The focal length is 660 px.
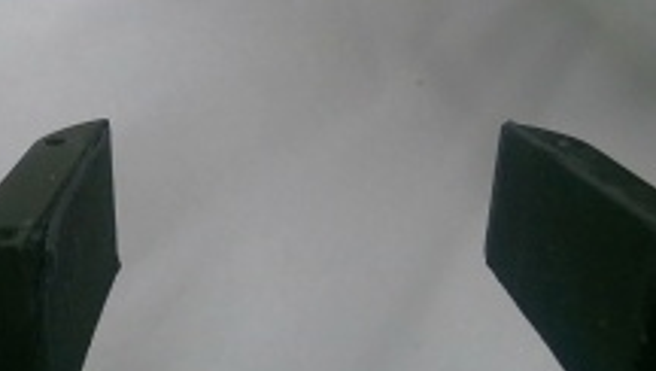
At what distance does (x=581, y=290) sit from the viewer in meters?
0.091

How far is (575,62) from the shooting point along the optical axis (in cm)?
30.0

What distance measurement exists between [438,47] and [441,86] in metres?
0.019

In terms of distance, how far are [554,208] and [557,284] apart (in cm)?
1.0

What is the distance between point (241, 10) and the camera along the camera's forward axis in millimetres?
222

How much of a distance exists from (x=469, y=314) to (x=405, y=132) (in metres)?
0.064

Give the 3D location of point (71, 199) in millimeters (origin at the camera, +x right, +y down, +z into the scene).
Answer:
(-32, 2, 79)

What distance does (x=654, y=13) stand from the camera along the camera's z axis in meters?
0.350

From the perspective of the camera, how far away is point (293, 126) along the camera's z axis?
21.2cm

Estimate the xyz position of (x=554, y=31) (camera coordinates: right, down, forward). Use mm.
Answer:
(98, -68, 303)

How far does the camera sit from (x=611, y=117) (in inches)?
11.59

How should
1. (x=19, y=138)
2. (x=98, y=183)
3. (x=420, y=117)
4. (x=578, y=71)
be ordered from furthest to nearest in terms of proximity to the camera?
1. (x=578, y=71)
2. (x=420, y=117)
3. (x=19, y=138)
4. (x=98, y=183)

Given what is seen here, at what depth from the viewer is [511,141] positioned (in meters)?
0.109

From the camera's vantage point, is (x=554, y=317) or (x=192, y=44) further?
(x=192, y=44)

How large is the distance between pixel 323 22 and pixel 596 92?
0.429 ft

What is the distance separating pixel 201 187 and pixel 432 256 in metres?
0.077

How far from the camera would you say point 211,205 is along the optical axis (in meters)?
0.185

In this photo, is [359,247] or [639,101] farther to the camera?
[639,101]

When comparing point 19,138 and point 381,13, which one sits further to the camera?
point 381,13

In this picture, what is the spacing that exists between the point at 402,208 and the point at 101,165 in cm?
13.6

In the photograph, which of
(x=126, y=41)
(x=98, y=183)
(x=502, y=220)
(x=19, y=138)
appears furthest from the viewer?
(x=126, y=41)

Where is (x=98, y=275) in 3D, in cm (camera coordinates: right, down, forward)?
(-3.4, 1.3, 9.4)

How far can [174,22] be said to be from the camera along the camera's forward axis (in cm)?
20.7
